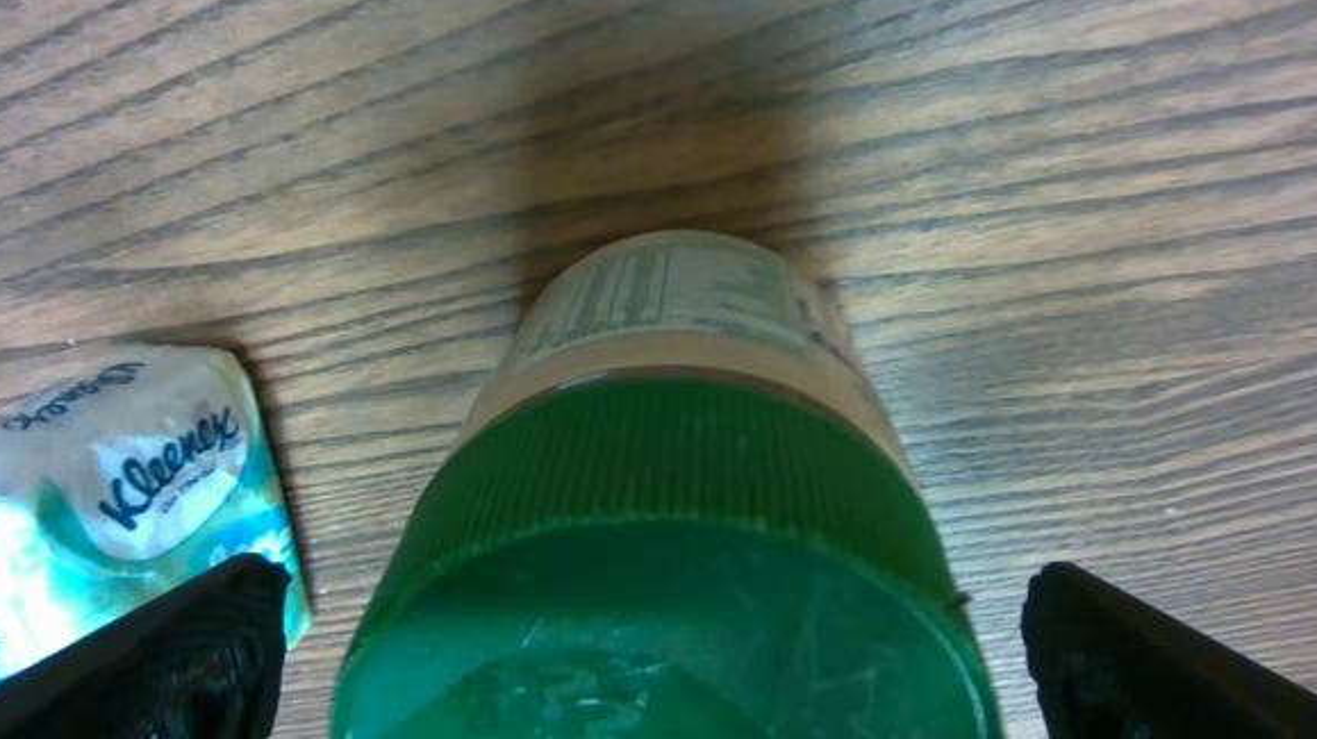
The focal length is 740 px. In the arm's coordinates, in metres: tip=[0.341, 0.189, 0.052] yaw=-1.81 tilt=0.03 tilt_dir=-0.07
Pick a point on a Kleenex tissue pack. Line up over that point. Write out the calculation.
Kleenex tissue pack: pixel (117, 485)
Where the gripper would land: (676, 384)
Gap right in the image ≈ -0.088 m
Gap up in the image ≈ -0.001 m
Image right, in the arm's axes = (cos(yaw), sin(yaw)) = (cos(-1.81), sin(-1.81)) = (-0.237, -0.972)
Image up, in the arm's axes = (-sin(yaw), cos(yaw)) = (0.972, -0.237)
Move = gap right · image right + gap up · image up = -0.088 · (-0.237, -0.972) + (-0.001) · (0.972, -0.237) = (0.020, 0.086) m
Target = tip + move = (0.341, 0.189) + (0.020, 0.086) = (0.361, 0.275) m
Length of the move = √(0.020² + 0.086²) = 0.088 m
Lined up already (within 0.02 m)? 0.088 ≥ 0.02, so no
